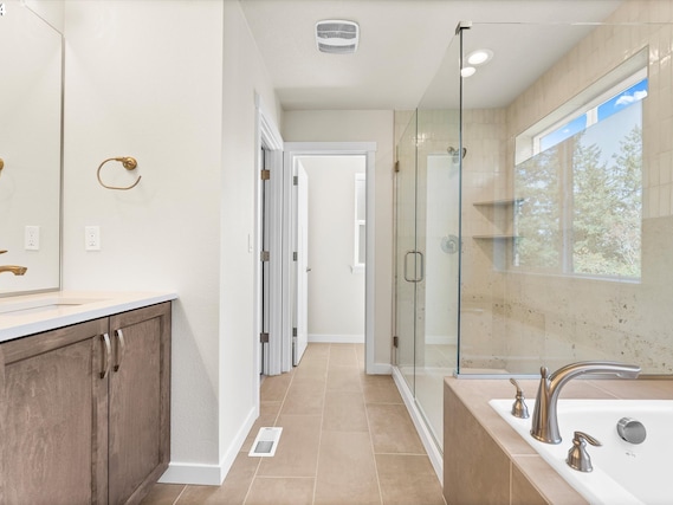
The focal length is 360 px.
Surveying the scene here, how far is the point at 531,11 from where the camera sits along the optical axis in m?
1.99

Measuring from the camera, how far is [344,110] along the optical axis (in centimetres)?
331

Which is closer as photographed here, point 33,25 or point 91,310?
point 91,310

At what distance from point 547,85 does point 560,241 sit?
1.01 metres

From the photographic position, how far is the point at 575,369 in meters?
1.05

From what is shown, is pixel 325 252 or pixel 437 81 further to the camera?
pixel 325 252

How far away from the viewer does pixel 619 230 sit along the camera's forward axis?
71.1 inches

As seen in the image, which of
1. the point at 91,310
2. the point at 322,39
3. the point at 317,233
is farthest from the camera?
the point at 317,233

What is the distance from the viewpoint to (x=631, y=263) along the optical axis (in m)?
1.74

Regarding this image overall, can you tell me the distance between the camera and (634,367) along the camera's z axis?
0.99 meters

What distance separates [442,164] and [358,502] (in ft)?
5.61

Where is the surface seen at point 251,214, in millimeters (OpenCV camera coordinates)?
(-517, -229, 2192)

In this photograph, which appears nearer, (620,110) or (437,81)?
(620,110)

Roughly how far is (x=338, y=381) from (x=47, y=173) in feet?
7.96

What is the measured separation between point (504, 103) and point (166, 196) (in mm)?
2134

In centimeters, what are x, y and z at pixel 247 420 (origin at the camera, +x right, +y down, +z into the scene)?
(-52, 98, 210)

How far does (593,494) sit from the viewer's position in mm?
776

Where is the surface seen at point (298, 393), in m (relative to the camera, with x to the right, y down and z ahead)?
(-0.29, 1.07, 2.74)

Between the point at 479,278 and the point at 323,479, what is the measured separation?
4.64 feet

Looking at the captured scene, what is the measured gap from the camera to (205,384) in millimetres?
1617

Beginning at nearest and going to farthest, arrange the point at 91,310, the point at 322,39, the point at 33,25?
1. the point at 91,310
2. the point at 33,25
3. the point at 322,39

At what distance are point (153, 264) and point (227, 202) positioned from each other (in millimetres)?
437

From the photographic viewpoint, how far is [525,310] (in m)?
2.35
